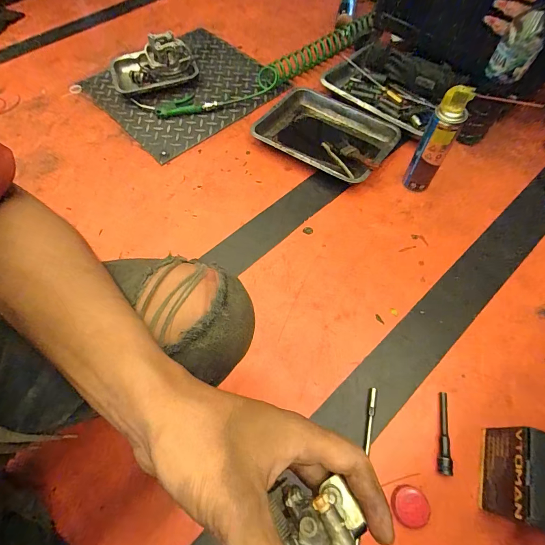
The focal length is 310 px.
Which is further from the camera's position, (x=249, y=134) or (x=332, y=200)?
(x=249, y=134)

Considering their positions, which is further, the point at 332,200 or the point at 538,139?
the point at 538,139

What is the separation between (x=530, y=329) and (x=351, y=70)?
96.0 centimetres

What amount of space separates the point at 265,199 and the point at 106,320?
25.95 inches

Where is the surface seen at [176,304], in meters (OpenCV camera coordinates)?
(-0.073, 0.025, 0.239)

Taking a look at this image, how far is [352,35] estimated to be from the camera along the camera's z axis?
1196 millimetres

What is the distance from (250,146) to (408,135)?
43.9 centimetres

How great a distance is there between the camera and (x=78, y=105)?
103.9 centimetres

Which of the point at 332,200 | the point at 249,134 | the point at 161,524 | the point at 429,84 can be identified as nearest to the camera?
the point at 161,524

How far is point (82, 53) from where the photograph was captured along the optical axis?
1.185 meters

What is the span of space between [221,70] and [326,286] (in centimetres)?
92.5

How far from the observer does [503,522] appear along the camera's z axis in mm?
493

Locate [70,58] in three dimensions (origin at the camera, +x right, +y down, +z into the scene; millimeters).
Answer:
(-759, -805, 1182)

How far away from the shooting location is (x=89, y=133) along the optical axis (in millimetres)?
976

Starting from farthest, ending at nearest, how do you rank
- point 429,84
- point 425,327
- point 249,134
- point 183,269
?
point 429,84
point 249,134
point 425,327
point 183,269

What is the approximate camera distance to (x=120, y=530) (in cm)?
49.3

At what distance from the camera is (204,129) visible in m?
0.929

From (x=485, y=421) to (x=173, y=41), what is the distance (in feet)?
4.241

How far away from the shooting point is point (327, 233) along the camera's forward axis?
75.3cm

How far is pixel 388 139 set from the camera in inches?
35.44

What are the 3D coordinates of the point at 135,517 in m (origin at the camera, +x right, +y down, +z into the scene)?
(-0.219, 0.393, 0.504)

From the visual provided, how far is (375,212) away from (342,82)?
522 mm

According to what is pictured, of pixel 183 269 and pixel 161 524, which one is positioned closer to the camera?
pixel 183 269
